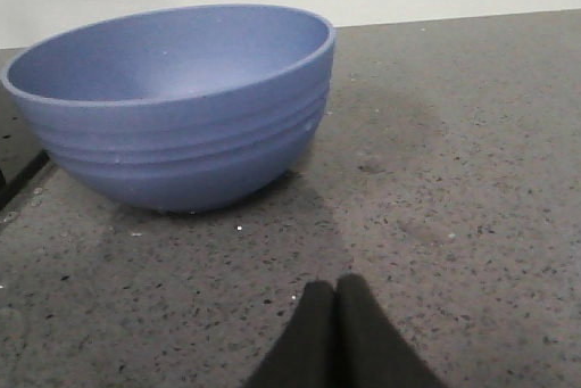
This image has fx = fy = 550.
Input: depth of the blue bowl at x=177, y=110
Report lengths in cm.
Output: Maybe 20.0 cm.
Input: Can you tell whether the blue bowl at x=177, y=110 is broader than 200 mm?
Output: nope
